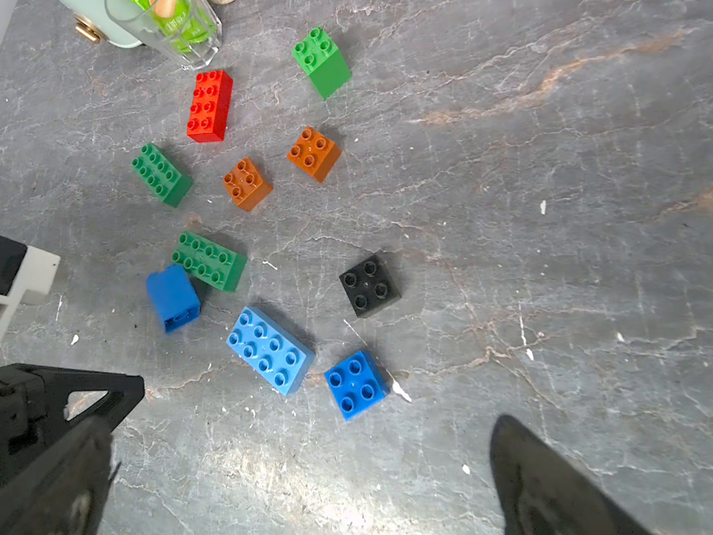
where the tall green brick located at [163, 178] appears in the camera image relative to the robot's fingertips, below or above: above
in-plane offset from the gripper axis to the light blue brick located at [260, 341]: 33 mm to the left, 127 mm down
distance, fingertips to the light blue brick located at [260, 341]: 209 mm
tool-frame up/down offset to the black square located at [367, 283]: 76 mm down
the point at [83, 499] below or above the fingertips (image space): below
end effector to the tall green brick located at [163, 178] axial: 291 mm
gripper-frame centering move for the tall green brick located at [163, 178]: 137 mm to the left, 53 mm down
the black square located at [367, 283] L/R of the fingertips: right
